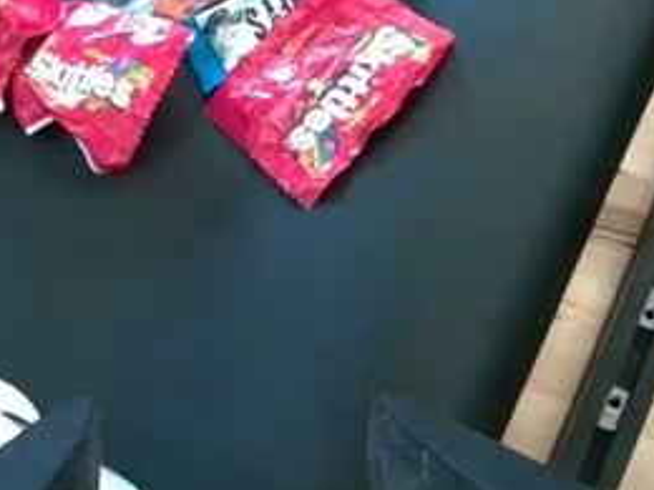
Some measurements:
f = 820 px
Input: Distance of the surface at <260, 237> relative to the surface at <6, 131> (inches)?
Output: ~5.0 in
Input: Estimate the distance from the camera to the surface at <6, 131>. (in inches)
Output: ~13.6 in
Input: Need depth of the surface at <300, 285> from the camera. (in inches)
Output: ~12.2 in
Input: Let me know the depth of the surface at <260, 237>. (in inches)
Output: ~12.6 in
Input: Estimate the camera's range to the surface at <114, 275>. (in inches)
Output: ~12.7 in
Input: What is the distance between the surface at <559, 61> and the surface at <84, 297>, measured point to point (inches)?
Output: ~8.0 in
Input: distance camera the surface at <335, 280>
(in inches)
Output: ~12.2 in
Input: From the viewpoint of this shot, is the surface at <84, 297> under 9 in away? (Y/N)
Output: N
